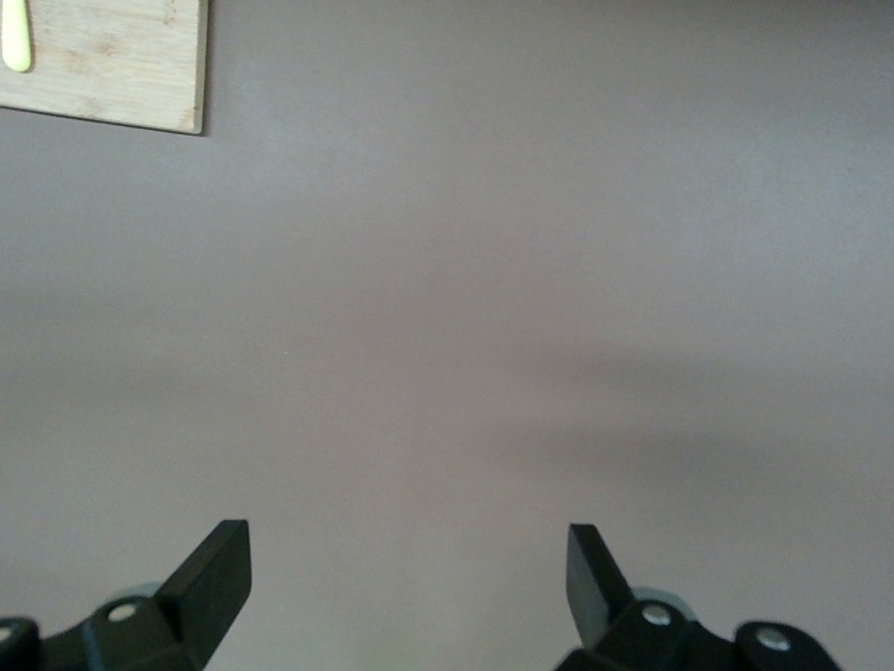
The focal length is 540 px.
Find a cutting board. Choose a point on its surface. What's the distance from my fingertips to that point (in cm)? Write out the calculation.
Where the fingertips would meet: pixel (414, 534), depth: about 16.4 cm
Cutting board: pixel (119, 62), depth: about 49.3 cm
Ahead = object depth - fingertip depth = 49.3 - 16.4 = 32.9 cm
Right of the fingertips: about -29.4 cm
Down from the fingertips: about -31.4 cm
Distance = sqrt(ahead^2 + right^2 + down^2) = sqrt(32.9^2 + (-29.4)^2 + (-31.4)^2) = 54.2 cm
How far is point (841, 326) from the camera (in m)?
0.54
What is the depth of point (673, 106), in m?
0.50
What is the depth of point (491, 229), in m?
0.53
